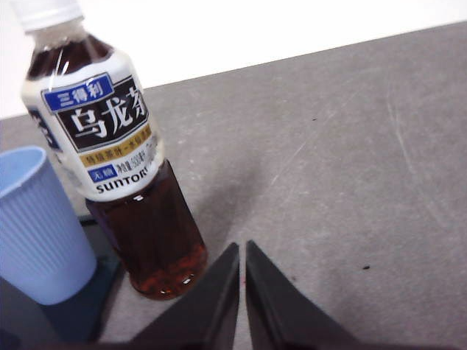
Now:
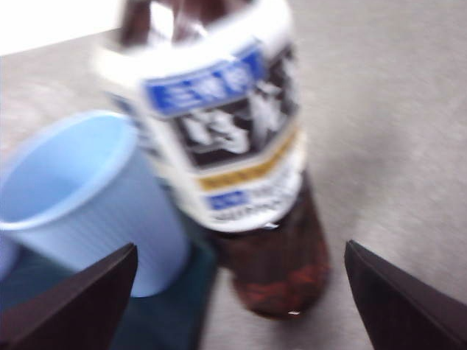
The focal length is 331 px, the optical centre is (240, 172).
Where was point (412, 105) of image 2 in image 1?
[273, 150]
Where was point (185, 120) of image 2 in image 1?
[66, 114]
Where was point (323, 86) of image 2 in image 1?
[214, 143]
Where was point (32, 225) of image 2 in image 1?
out of view
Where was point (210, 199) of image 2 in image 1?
[90, 172]
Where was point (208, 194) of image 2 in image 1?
[88, 168]
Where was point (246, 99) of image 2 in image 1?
[100, 102]
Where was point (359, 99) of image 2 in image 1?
[238, 150]
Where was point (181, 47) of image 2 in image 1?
[64, 75]
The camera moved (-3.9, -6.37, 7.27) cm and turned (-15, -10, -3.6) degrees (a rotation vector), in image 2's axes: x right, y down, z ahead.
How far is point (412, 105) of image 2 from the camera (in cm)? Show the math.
Same point in image 1: (273, 150)
Lens distortion: small
With the camera's turn undone = (273, 150) rotated by (15, 10, 3.6) degrees = (341, 61)
Parallax in x = 341 − 412 = -71 px
Pixels from centre = 341 − 240 = 101 px
Depth = (focal length × move right − pixels from centre × move ahead) / parallax = (331 × (-3.9) − 101 × 7.27) / (-71) = (-1290.9 − 734.27) / (-71) = -2025.17 / (-71) = 28.5 cm
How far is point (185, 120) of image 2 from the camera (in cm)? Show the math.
Same point in image 1: (66, 114)
Lens distortion: small
With the camera's turn undone = (66, 114) rotated by (15, 10, 3.6) degrees = (130, 17)
Parallax in y = 17 − 120 = -103 px
Pixels from centre = 17 − 172 = -155 px
Depth = (focal length × move down − pixels from centre × move ahead) / parallax = (331 × (-6.37) − (-155) × 7.27) / (-103) = (-2108.47 − (-1126.85)) / (-103) = -981.62 / (-103) = 9.5 cm
